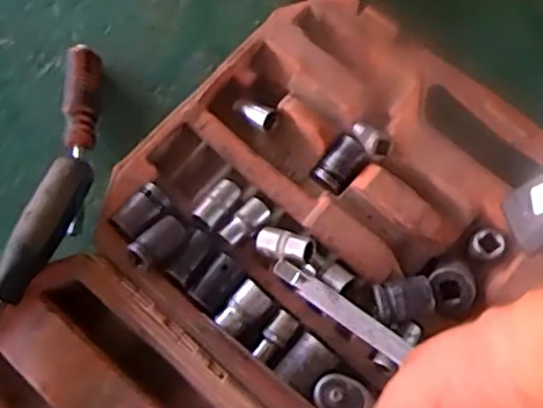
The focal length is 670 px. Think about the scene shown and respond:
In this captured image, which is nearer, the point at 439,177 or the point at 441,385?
the point at 441,385

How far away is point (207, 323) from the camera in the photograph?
1.541ft

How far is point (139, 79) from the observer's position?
56.4 cm

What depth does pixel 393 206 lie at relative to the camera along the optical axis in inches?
19.50

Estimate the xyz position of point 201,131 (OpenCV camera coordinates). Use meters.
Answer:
(-0.054, -0.055, 0.510)

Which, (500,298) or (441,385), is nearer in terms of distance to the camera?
(441,385)

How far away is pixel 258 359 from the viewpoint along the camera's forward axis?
1.516 feet

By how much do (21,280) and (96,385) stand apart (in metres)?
0.088

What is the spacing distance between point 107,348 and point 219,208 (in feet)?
0.436

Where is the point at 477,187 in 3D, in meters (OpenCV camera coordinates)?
(0.153, -0.012, 0.495)

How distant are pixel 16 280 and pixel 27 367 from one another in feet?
0.207

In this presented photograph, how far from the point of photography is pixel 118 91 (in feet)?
1.832

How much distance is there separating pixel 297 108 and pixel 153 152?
115 millimetres

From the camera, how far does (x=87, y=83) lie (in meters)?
0.535

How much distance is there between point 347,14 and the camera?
1.748ft

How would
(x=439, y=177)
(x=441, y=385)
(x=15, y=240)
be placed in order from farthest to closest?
(x=439, y=177) > (x=15, y=240) > (x=441, y=385)

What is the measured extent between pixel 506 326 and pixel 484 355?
21 mm

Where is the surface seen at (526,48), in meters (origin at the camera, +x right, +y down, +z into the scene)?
(0.225, -0.138, 0.586)

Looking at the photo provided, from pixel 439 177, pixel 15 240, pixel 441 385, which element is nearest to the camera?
pixel 441 385

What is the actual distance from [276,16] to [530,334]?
33.4 centimetres

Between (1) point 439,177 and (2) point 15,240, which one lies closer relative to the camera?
(2) point 15,240

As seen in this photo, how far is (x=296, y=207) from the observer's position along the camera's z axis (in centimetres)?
49.8

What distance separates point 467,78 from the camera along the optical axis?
516 millimetres
